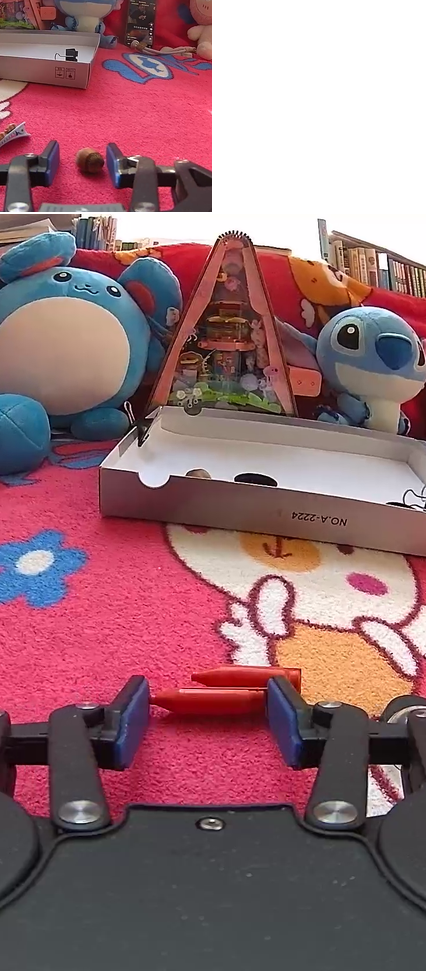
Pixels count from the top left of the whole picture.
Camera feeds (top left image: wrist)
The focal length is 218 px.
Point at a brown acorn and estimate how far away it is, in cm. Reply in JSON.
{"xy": [90, 160], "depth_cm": 14.9}
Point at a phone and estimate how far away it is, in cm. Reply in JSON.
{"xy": [140, 18], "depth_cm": 54.0}
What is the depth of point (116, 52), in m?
0.451
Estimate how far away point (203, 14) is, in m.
0.478
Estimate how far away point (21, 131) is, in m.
0.182
